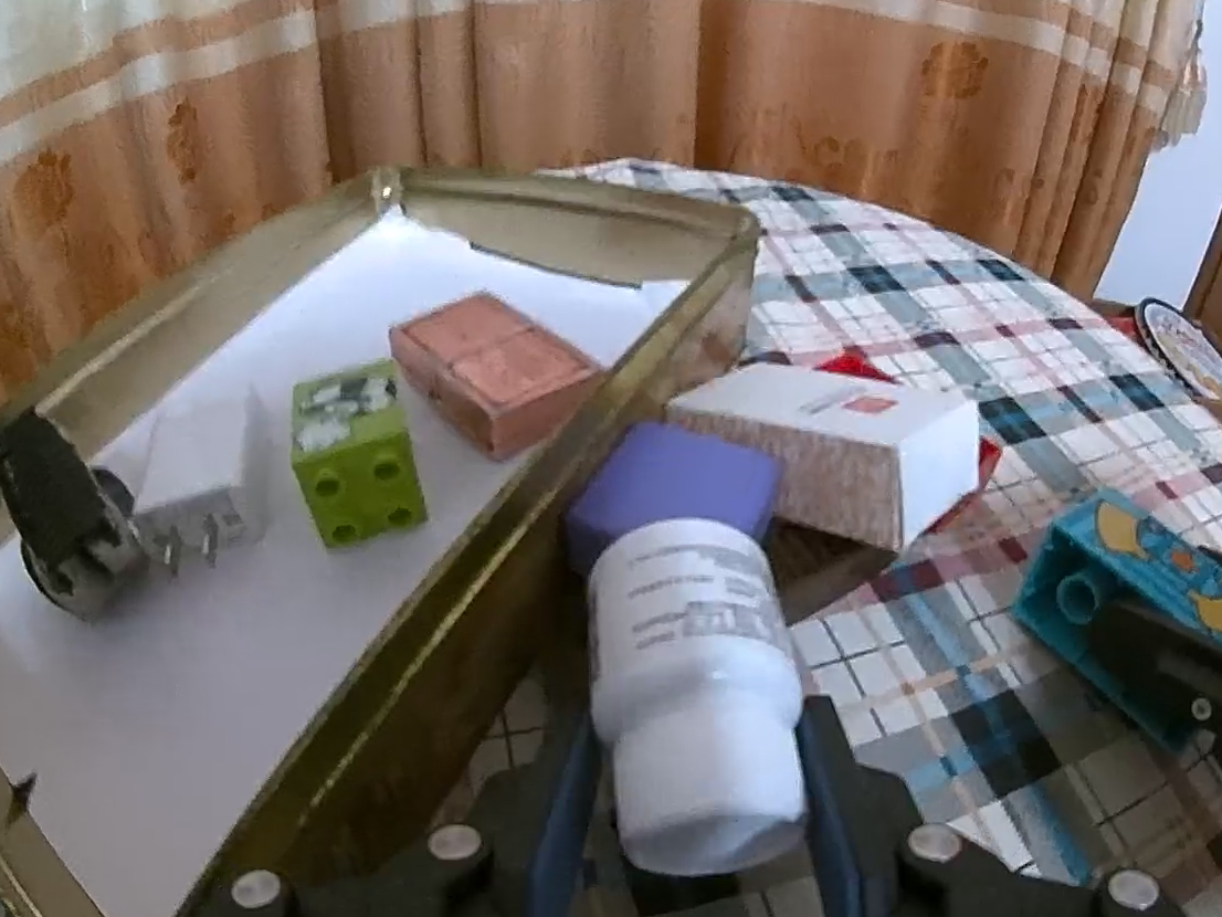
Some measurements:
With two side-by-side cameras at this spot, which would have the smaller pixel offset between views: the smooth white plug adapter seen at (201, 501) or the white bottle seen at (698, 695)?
The smooth white plug adapter.

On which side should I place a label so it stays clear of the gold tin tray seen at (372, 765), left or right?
Right.

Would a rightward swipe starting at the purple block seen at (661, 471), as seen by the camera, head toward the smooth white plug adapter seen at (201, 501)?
No.

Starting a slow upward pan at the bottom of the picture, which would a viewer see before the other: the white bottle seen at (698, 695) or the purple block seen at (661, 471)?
The white bottle.

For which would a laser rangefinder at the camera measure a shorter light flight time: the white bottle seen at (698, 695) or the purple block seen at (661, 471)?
The white bottle.

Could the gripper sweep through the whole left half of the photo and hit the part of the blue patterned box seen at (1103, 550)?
No.

